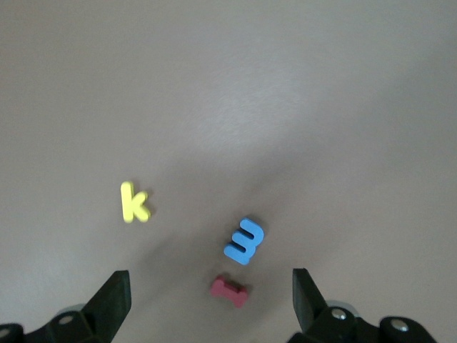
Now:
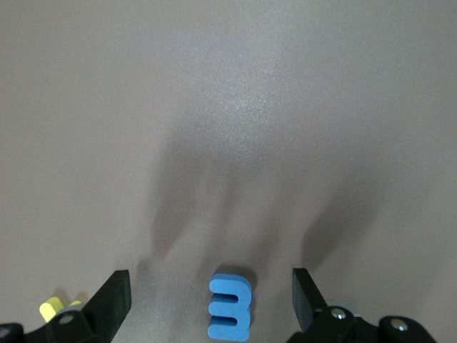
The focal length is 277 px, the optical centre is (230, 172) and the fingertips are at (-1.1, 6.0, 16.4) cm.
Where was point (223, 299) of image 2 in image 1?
[244, 234]
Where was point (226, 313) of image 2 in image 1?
[242, 243]
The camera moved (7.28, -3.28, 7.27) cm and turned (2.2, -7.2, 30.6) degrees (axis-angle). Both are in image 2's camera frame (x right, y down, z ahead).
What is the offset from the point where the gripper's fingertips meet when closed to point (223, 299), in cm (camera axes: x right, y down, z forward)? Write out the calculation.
Match in image 1: (244, 234)
Lens distortion: small
Corrected for the turn = (244, 234) rotated by (-2.2, 7.2, -30.6) degrees = (312, 221)
Shift in x = 312 − 223 = 89 px
Pixels from centre = 312 − 230 = 82 px
Depth = (focal length × move right − pixels from centre × move ahead) / shift = (277 × 7.28 − 82 × 7.27) / 89 = (2016.56 − 596.14) / 89 = 1420.42 / 89 = 16.0 cm
Right of the camera = (x − centre x) × depth / focal length = (223 − 230) × 16.0 / 277 = -0.4 cm
Down from the camera = (y − centre y) × depth / focal length = (299 − 172) × 16.0 / 277 = 7.3 cm
Offset = (right, down, depth) − fingertips = (-0.4, 7.3, 16.0) − (-1.1, 6.0, 16.4) = (0.7, 1.3, -0.4) cm
Is that point where the fingertips would close? maybe
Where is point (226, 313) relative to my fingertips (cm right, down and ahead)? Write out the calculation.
Match in image 1: (242, 243)
Lens distortion: small
Corrected for the turn = (242, 243) rotated by (-2.2, 7.2, -30.6) degrees = (315, 230)
Shift in x = 315 − 226 = 89 px
Pixels from centre = 315 − 230 = 85 px
Depth = (focal length × move right − pixels from centre × move ahead) / shift = (277 × 7.28 − 85 × 7.27) / 89 = (2016.56 − 617.95) / 89 = 1398.61 / 89 = 15.7 cm
Right of the camera = (x − centre x) × depth / focal length = (226 − 230) × 15.7 / 277 = -0.2 cm
Down from the camera = (y − centre y) × depth / focal length = (313 − 172) × 15.7 / 277 = 8.0 cm
Offset = (right, down, depth) − fingertips = (-0.2, 8.0, 15.7) − (-1.1, 6.0, 16.4) = (0.9, 2.0, -0.7) cm
Is that point where the fingertips would close? no
